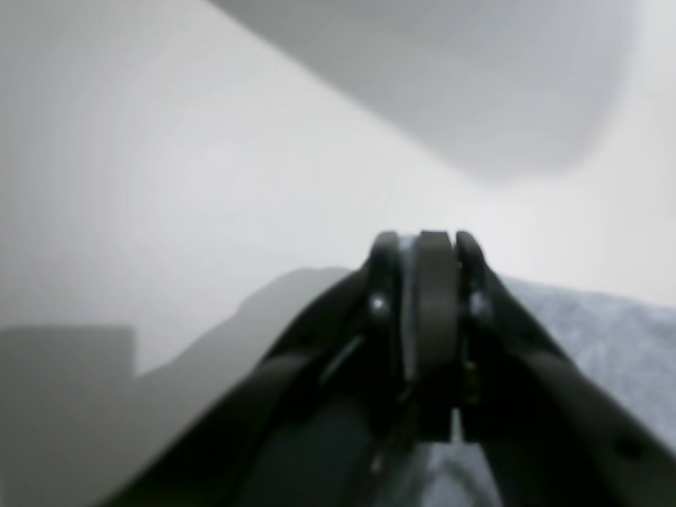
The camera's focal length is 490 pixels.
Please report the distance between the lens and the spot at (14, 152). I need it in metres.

Roughly 0.176 m

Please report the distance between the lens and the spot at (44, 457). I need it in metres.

Roughly 0.162 m

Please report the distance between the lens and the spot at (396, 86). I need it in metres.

Roughly 0.176 m

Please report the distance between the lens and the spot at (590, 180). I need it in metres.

Roughly 0.171 m

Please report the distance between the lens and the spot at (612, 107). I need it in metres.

Roughly 0.174 m

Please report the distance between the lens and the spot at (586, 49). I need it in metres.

Roughly 0.177 m

